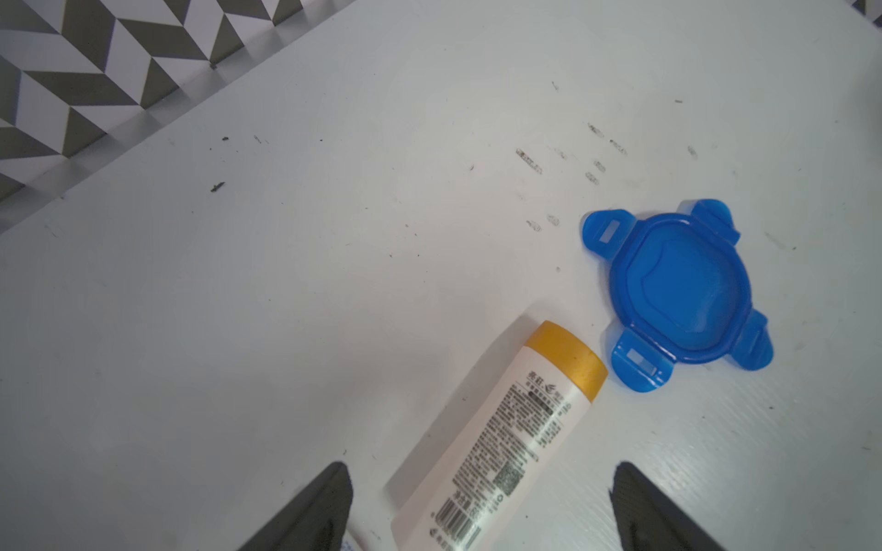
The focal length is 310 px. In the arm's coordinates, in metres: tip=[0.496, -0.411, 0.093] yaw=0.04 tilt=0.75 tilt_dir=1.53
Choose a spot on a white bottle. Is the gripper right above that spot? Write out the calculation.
White bottle: pixel (460, 508)
Going straight down, the gripper lands at: (459, 441)
Gap right in the image ≈ 0.000 m
Gap up in the image ≈ -0.024 m
Image right, in the arm's axes = (cos(yaw), sin(yaw)) = (cos(0.04), sin(0.04)) = (0.999, 0.040)
Image up, in the arm's axes = (-sin(yaw), cos(yaw)) = (-0.040, 0.999)
Move = gap right · image right + gap up · image up = 0.000 · (0.999, 0.040) + (-0.024) · (-0.040, 0.999) = (0.001, -0.024) m
Goal = tip + move = (0.496, -0.411) + (0.001, -0.024) = (0.497, -0.435) m
Length of the move = √(0.001² + (-0.024)²) = 0.024 m
Lined up (within 0.02 m)? 0.024 ≥ 0.02, so no
